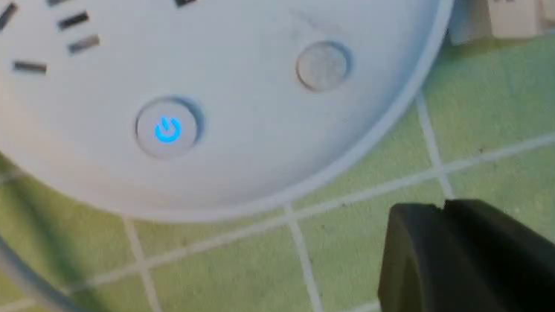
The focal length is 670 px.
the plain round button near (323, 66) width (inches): 0.6
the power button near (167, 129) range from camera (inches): 6.7
